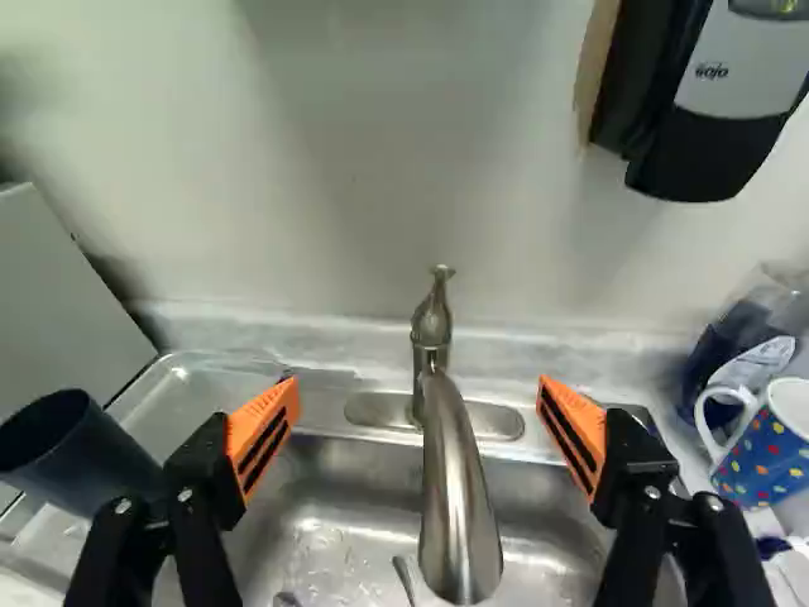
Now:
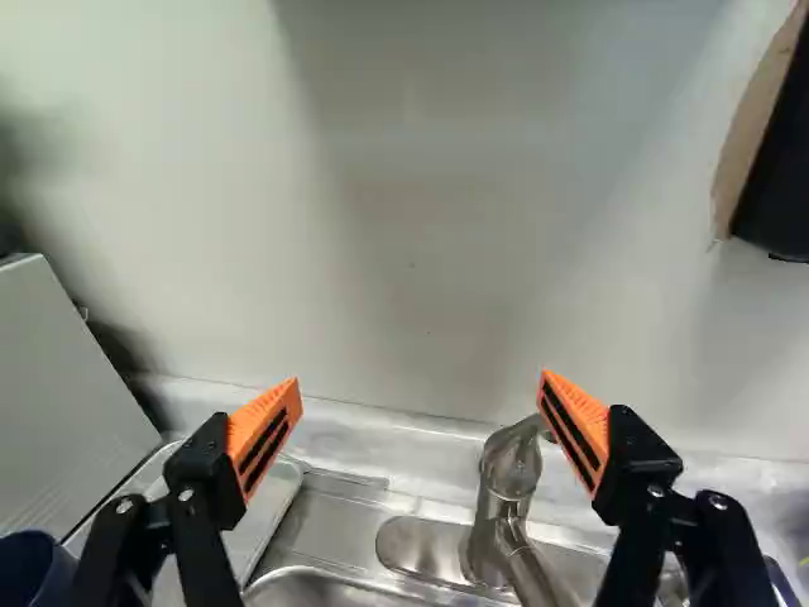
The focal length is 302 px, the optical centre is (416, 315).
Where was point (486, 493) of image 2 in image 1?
[417, 353]
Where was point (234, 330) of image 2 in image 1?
[211, 251]
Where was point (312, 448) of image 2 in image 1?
[291, 351]
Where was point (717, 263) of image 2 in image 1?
[582, 167]
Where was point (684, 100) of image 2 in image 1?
[544, 29]
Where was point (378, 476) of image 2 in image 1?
[346, 368]
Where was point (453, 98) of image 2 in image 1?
[369, 29]
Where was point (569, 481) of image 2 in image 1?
[492, 357]
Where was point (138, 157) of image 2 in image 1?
[108, 90]
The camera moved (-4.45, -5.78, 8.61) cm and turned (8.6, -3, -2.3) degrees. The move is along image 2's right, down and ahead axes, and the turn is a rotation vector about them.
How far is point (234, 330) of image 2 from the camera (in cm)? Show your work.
Same point in image 1: (211, 251)
Lens distortion: small
With the camera's turn undone = (211, 251) rotated by (-8.6, 3, 2.3) degrees = (239, 291)
Parallax in y = 291 - 330 = -39 px
Pixels from centre = 291 - 315 = -24 px
Depth = (focal length * move down - pixels from centre * move ahead) / parallax = (302 * (-5.78) - (-24) * 8.61) / (-39) = (-1745.56 - (-206.64)) / (-39) = -1538.92 / (-39) = 39.5 cm
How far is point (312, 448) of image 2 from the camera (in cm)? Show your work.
Same point in image 1: (291, 351)
Lens distortion: small
With the camera's turn undone = (291, 351) rotated by (-8.6, 3, 2.3) degrees = (304, 392)
Parallax in y = 392 - 448 = -56 px
Pixels from centre = 392 - 315 = 77 px
Depth = (focal length * move down - pixels from centre * move ahead) / parallax = (302 * (-5.78) - 77 * 8.61) / (-56) = (-1745.56 - 662.97) / (-56) = -2408.53 / (-56) = 43.0 cm
